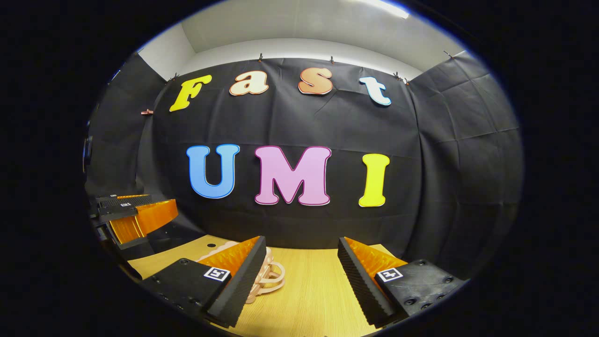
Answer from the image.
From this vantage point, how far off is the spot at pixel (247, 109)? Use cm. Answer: 67.9 cm.
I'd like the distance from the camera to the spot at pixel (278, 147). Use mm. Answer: 682 mm.
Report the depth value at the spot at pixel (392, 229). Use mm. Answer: 705 mm.
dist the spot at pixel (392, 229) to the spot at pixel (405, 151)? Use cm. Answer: 53.4 cm.
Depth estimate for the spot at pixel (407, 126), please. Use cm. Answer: 72.7 cm.
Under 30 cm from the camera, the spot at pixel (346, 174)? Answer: No.
